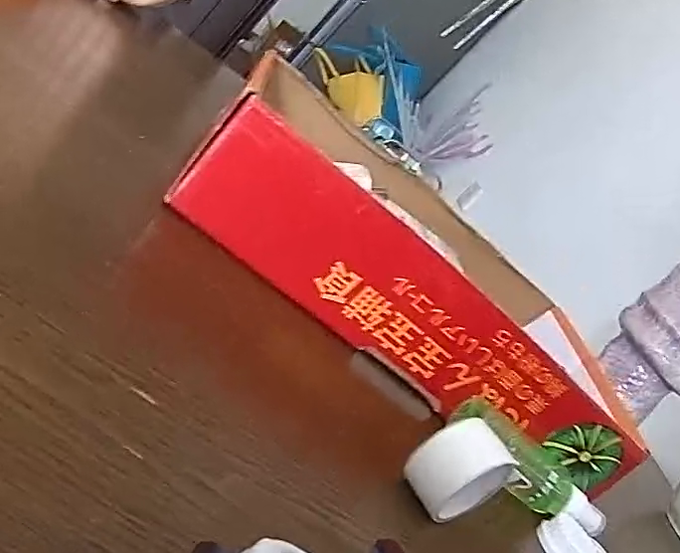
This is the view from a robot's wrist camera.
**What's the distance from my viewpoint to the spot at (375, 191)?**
Approximately 57.0cm.

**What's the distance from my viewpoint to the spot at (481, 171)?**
Approximately 226.5cm.

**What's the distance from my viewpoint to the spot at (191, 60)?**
Approximately 68.6cm.

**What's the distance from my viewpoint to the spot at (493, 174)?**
Approximately 218.1cm.

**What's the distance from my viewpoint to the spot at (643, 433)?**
Approximately 106.2cm.

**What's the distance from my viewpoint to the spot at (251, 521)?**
Approximately 21.9cm.

